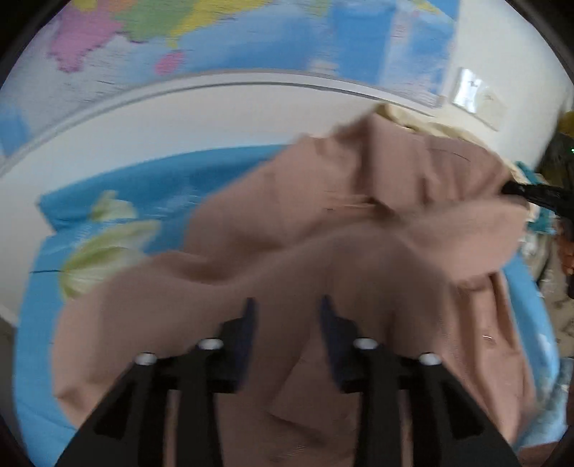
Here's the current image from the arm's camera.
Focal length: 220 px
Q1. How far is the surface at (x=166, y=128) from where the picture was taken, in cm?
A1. 23.8 centimeters

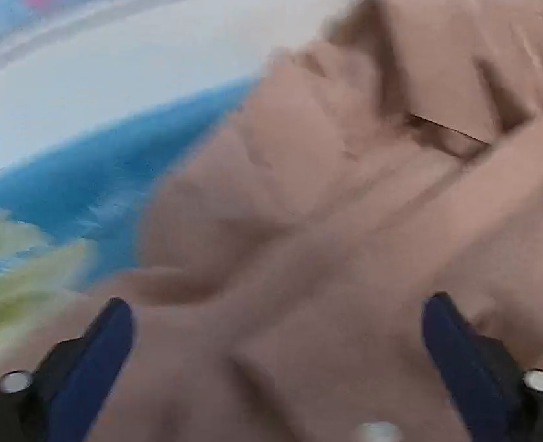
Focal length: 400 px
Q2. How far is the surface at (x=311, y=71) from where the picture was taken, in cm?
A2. 31.1 centimeters

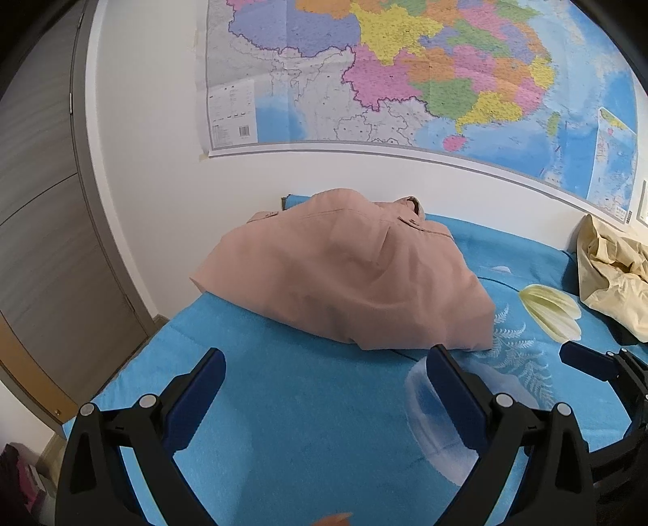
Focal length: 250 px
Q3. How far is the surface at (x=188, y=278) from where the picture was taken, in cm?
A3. 80.8 centimeters

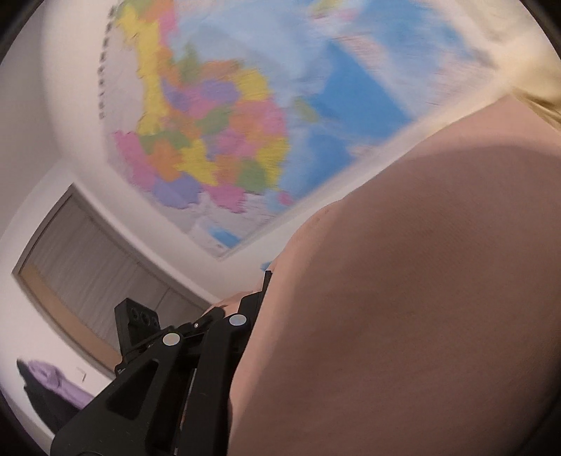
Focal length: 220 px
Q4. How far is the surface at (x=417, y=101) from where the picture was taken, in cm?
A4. 19.2 centimeters

